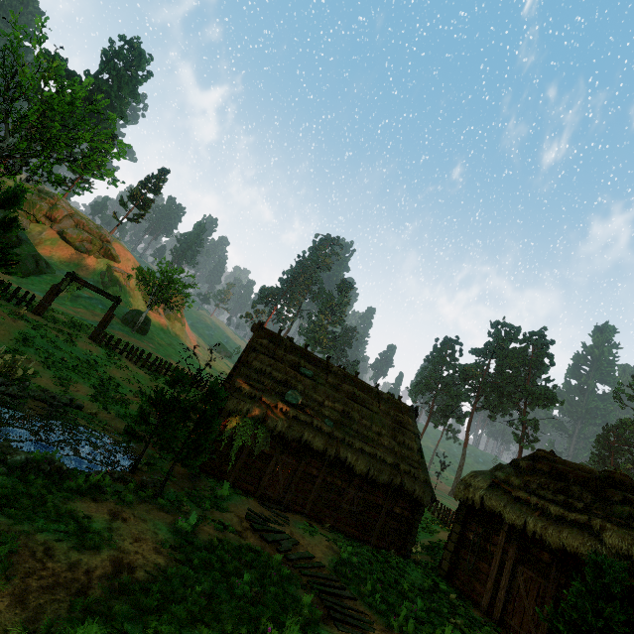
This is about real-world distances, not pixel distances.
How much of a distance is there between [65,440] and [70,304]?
31.2 m

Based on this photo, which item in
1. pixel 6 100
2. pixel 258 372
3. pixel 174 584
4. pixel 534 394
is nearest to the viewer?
pixel 174 584

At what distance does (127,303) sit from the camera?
49801 mm

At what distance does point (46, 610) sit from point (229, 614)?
2.80 meters

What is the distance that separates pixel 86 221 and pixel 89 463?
165ft

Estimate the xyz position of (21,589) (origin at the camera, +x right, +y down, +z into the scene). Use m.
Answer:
(-3.80, 3.51, 4.08)

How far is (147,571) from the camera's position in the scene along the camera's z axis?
5619mm

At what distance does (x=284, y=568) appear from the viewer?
8377 millimetres

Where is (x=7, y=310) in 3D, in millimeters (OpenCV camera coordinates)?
(-18141, -379, 18641)

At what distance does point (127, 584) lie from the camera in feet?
16.8

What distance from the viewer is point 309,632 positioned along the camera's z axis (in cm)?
606

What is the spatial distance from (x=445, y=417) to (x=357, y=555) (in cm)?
5535

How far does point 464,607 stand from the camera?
10.9m

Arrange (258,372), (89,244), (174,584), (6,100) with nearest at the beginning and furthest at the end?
1. (174,584)
2. (258,372)
3. (6,100)
4. (89,244)

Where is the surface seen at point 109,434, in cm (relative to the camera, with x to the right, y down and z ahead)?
(-935, 530, 1434)

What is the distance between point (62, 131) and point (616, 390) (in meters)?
118

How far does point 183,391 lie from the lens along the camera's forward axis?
1121 cm

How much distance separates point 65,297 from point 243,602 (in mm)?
42862

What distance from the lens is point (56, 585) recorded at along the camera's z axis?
4424 mm

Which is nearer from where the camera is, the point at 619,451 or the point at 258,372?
the point at 258,372

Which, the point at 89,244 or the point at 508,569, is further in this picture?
the point at 89,244

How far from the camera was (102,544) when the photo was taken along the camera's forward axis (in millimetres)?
5902

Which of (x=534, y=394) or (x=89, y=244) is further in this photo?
(x=534, y=394)
